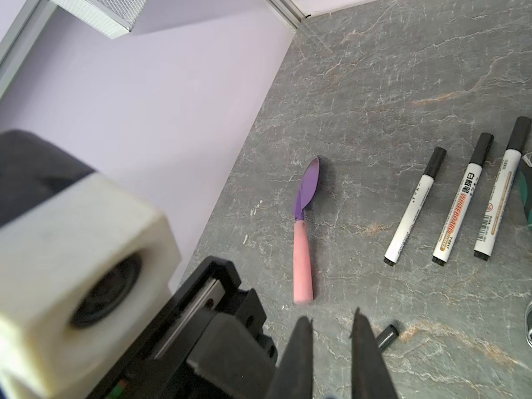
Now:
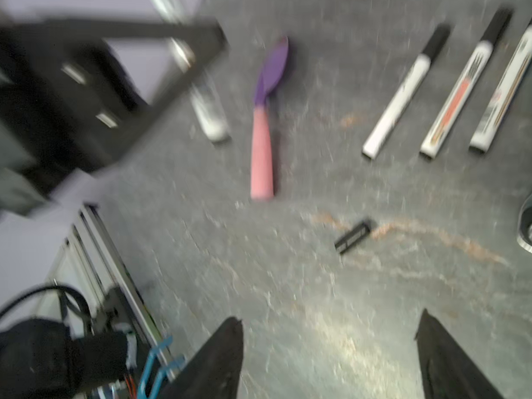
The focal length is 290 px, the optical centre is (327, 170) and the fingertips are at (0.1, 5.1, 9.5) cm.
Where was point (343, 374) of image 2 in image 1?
out of view
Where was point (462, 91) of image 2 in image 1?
[461, 203]
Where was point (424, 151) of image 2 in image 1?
[437, 256]
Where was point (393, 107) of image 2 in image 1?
[407, 217]
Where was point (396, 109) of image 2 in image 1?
[410, 219]
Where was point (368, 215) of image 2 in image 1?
[395, 317]
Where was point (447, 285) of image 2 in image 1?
[474, 390]
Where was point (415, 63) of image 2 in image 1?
[422, 179]
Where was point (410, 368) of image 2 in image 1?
out of view
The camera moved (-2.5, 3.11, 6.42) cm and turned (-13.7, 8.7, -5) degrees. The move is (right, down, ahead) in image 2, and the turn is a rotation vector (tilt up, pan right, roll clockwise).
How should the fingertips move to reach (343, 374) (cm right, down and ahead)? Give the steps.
Same point in image 1: out of view, so can't triangulate
Depth ≈ 25.2 cm
Right of the camera ≈ 1.4 cm
Down from the camera ≈ 16.6 cm
Offset = (right, down, depth) - fingertips = (1.4, 16.6, 25.2) - (0.1, 5.1, 9.5) = (1.3, 11.5, 15.7) cm
Between the fingers? no
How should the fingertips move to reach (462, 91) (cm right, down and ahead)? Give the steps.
Same point in image 1: (461, 203)
Lens distortion: small
With the camera's turn undone = (461, 203) rotated by (13.7, -8.7, 5) degrees = (410, 142)
Shift in x = 410 - 462 = -52 px
Pixels from centre = 410 - 327 = 83 px
Depth = (focal length × move right - pixels from centre × move ahead) / shift = (290 × (-2.5) - 83 × 6.42) / (-52) = (-725 - 532.86) / (-52) = -1257.86 / (-52) = 24.2 cm
Right of the camera ≈ 11.3 cm
Down from the camera ≈ -6.1 cm
Offset = (right, down, depth) - fingertips = (11.3, -6.1, 24.2) - (0.1, 5.1, 9.5) = (11.2, -11.2, 14.7) cm
Between the fingers? no
